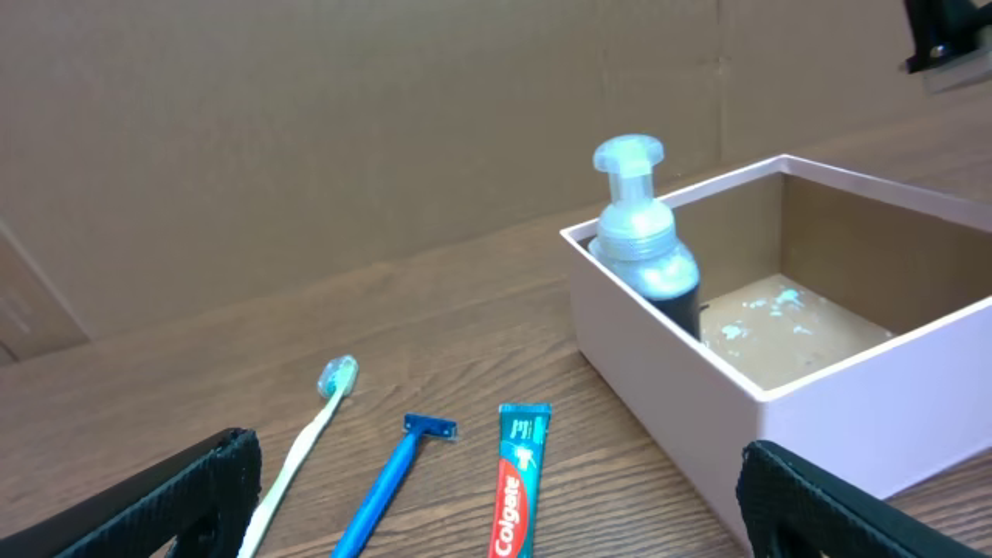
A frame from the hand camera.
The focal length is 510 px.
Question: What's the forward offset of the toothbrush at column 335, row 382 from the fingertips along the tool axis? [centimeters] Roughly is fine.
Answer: 26 centimeters.

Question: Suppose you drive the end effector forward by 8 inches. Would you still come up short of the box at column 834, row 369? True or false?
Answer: false

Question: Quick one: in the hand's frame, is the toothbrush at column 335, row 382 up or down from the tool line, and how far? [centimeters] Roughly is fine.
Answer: The TCP, moving up or down in the tool frame to center on the toothbrush at column 335, row 382, needs to go 18 centimeters down.

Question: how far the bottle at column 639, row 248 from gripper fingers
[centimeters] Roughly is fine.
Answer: Roughly 20 centimeters.

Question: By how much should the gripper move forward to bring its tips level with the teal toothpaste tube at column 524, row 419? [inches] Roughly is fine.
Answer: 7 inches more.

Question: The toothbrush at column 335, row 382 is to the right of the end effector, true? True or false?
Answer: false

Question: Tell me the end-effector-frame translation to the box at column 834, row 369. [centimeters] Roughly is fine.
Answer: Measured from the fingertips in the gripper's frame, the box at column 834, row 369 lies 13 centimeters to the right, 4 centimeters down and 8 centimeters forward.

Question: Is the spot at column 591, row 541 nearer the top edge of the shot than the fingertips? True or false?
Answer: False.

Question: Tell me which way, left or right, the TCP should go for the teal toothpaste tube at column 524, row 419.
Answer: Right!

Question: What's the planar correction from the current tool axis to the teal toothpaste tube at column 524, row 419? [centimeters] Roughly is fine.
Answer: You'd move 2 centimeters to the right and 16 centimeters down.

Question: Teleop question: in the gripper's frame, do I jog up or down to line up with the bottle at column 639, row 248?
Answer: To aim directly at the bottle at column 639, row 248, the end effector must shift, in its own frame, down.

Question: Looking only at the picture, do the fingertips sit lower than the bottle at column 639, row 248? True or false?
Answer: True.

